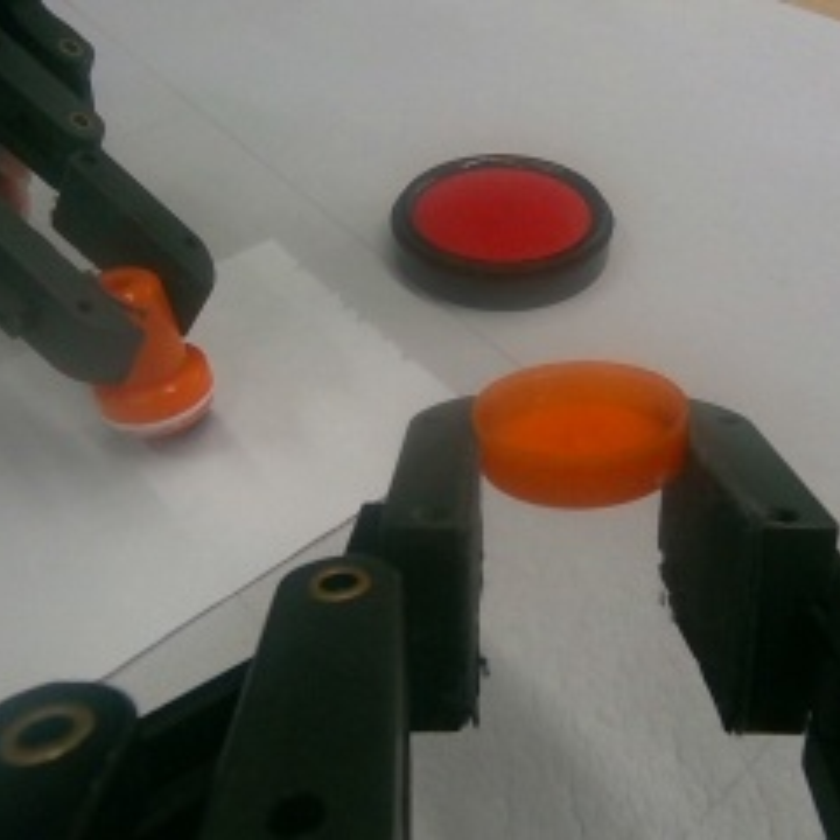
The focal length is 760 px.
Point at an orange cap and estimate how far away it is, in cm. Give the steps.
Location: (159, 400)
Edge pixels: (154, 274), (154, 435)
Size in pixels = 435 - 274 = 161 px
True size ≈ 3.6 cm
Depth = focal length * true size / size in pixels = 760 * 3.6 / 161 = 17.0 cm
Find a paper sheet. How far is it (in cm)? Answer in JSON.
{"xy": [5, 544], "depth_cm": 16.5}
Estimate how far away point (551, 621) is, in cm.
15.5
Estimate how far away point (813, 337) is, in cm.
21.6
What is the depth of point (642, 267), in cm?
23.8
